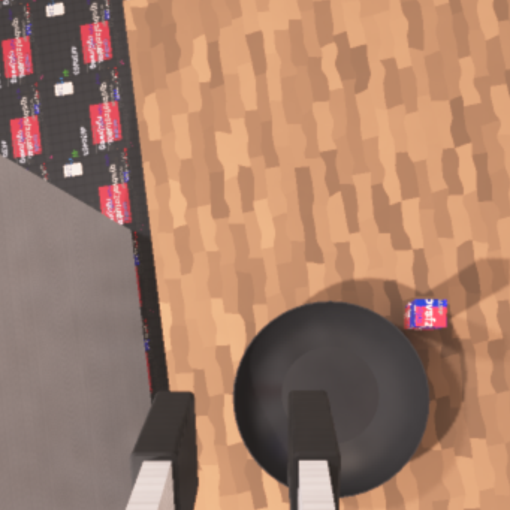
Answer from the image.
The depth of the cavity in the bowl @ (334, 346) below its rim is 3.7 centimetres.
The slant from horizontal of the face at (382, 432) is 38°.
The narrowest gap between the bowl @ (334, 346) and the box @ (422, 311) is 0.7 centimetres.
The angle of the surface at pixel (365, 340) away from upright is 50°.
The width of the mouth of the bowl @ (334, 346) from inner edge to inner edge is 14.6 centimetres.
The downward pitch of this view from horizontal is 79°.
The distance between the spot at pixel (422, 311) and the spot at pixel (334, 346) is 9.5 centimetres.
